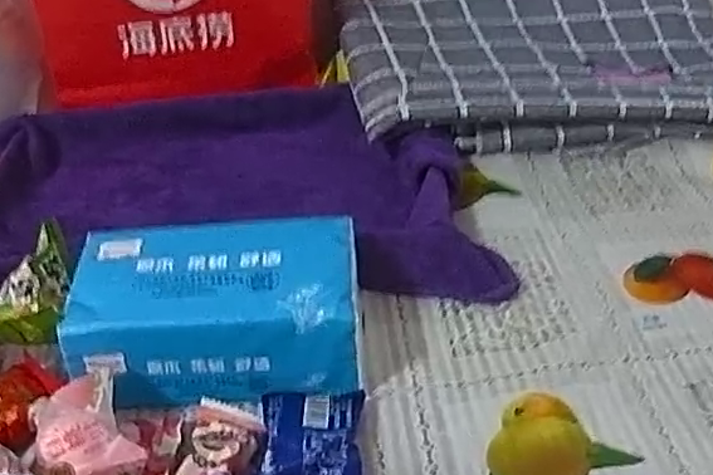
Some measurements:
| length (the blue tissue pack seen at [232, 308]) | 6 inches |
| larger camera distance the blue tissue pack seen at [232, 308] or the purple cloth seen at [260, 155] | the purple cloth |
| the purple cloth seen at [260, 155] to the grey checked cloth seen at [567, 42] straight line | 11 inches |
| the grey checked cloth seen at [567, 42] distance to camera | 25 inches |
